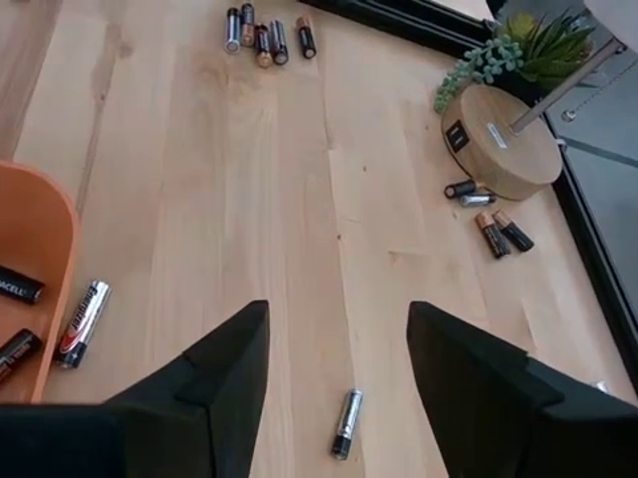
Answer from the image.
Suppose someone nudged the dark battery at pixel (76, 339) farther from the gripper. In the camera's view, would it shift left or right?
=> left
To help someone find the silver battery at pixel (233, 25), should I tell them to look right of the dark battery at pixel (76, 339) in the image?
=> yes
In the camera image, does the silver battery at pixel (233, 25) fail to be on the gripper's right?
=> yes
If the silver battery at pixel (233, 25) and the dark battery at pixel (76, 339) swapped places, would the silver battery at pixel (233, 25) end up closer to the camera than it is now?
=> yes
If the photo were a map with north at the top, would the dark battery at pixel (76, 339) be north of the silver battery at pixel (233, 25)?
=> no
